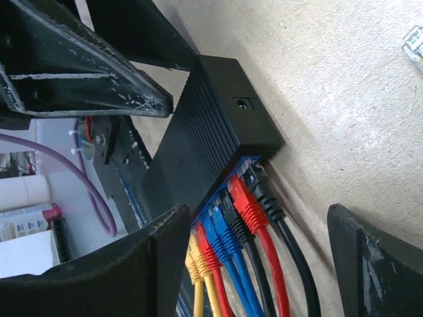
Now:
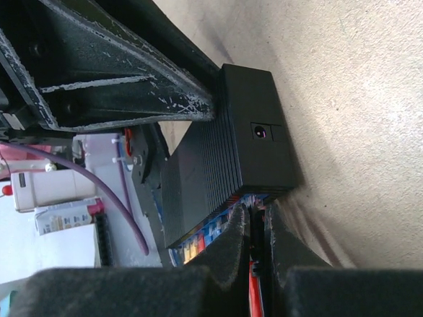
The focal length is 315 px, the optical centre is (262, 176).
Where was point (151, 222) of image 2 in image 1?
[118, 202]
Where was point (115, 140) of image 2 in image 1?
[72, 131]
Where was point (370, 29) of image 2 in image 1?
out of view
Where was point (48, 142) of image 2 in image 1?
[2, 124]
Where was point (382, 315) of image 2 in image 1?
on the gripper
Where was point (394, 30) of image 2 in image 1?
out of view
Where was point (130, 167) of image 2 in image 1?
[91, 154]
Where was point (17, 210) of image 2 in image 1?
out of view
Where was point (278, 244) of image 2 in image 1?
on the gripper
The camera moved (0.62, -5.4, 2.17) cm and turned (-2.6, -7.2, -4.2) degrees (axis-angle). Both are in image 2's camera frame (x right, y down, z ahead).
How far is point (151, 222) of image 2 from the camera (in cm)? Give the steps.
In image 1: (118, 202)
Lens distortion: small
Corrected for the turn = (118, 202) rotated by (2.6, 7.2, 4.2) degrees = (163, 178)
Shift in y = 178 - 222 = -44 px
Pixels from centre = 178 - 176 = 2 px
Depth = (focal length × move down - pixels from centre × move ahead) / shift = (315 × (-5.4) - 2 × 2.17) / (-44) = (-1701 - 4.34) / (-44) = -1705.34 / (-44) = 38.8 cm
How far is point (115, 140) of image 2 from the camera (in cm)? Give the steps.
In image 1: (72, 131)
Lens distortion: small
Corrected for the turn = (72, 131) rotated by (2.6, 7.2, 4.2) degrees = (125, 108)
Shift in y = 108 - 140 = -32 px
Pixels from centre = 108 - 176 = -68 px
Depth = (focal length × move down - pixels from centre × move ahead) / shift = (315 × (-5.4) - (-68) × 2.17) / (-32) = (-1701 - (-147.56)) / (-32) = -1553.44 / (-32) = 48.5 cm
